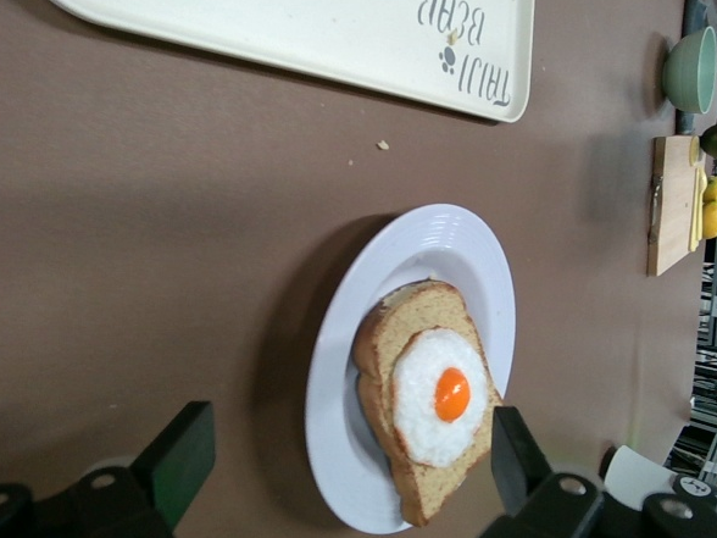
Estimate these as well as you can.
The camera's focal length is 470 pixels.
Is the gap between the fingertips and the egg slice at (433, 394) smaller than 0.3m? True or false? true
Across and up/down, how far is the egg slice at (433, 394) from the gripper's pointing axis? right: 0.043m, down: 0.041m
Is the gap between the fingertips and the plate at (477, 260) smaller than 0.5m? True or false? true
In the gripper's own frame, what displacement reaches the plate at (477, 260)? right: 0.080m, up: 0.040m, forward: 0.192m
